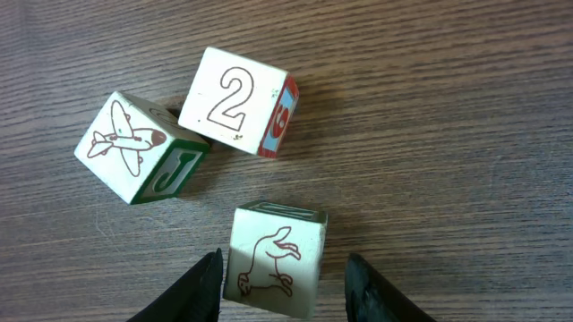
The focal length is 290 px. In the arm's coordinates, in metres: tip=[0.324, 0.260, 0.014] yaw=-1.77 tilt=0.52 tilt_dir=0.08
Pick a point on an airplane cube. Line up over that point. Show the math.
Airplane cube: at (138, 150)
Where the gripper would land: (283, 267)
Gap right in the picture: about -0.049 m
Gap up in the picture: about 0.038 m
Picture right, in the arm's axes = (cos(yaw), sin(yaw)) = (cos(-1.77), sin(-1.77)) = (-0.198, -0.980)
Picture up, in the arm's axes = (-sin(yaw), cos(yaw)) = (0.980, -0.198)
Move = gap right * picture right + gap up * picture up = -0.049 * (-0.198, -0.980) + 0.038 * (0.980, -0.198) = (0.047, 0.040) m
Target = tip + move = (0.324, 0.260) + (0.047, 0.040) = (0.371, 0.300) m
Length of the move = sqrt(0.047^2 + 0.040^2) = 0.062 m
Lined up before moving (within 0.02 m)? 0.062 >= 0.02, so no
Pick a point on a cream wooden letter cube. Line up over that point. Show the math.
Cream wooden letter cube: at (279, 232)
Where the gripper would land: (283, 267)
Gap right in the picture: about 0.000 m
Gap up in the picture: about 0.012 m
Picture right, in the arm's axes = (cos(yaw), sin(yaw)) = (cos(-1.77), sin(-1.77)) = (-0.198, -0.980)
Picture up, in the arm's axes = (-sin(yaw), cos(yaw)) = (0.980, -0.198)
Move = gap right * picture right + gap up * picture up = 0.000 * (-0.198, -0.980) + 0.012 * (0.980, -0.198) = (0.012, -0.002) m
Target = tip + move = (0.324, 0.260) + (0.012, -0.002) = (0.336, 0.258) m
Length of the move = sqrt(0.012^2 + (-0.002)^2) = 0.012 m
Lined up before moving (within 0.02 m)? 0.012 < 0.02, so yes
